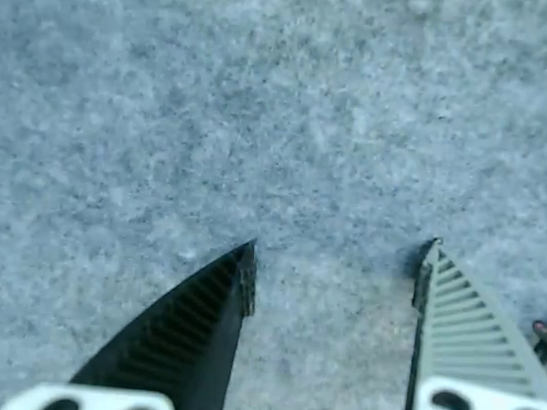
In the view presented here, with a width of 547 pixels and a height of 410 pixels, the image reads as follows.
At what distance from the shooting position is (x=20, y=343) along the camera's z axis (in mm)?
150

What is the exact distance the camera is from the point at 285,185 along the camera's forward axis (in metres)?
0.131

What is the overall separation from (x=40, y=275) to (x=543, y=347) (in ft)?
0.497

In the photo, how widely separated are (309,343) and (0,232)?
0.325ft

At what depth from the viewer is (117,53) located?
0.403ft

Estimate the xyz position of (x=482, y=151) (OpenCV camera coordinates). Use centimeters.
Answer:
(5.7, -1.5, 12.5)

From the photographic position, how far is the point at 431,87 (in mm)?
121

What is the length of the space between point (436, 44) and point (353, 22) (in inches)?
0.87

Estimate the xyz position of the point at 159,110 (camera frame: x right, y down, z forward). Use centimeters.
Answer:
(-3.1, -2.6, 12.7)

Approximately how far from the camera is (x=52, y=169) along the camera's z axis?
0.436ft

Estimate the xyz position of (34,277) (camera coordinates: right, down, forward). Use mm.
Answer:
(-73, 22, 143)

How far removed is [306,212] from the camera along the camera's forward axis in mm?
133

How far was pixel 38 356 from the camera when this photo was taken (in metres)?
0.151

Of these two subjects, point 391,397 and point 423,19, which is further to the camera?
point 391,397

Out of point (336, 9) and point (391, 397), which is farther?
point (391, 397)

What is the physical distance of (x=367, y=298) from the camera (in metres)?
0.138

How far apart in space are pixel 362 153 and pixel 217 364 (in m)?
0.066

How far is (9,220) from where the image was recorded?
0.452 ft

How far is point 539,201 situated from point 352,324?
0.208ft
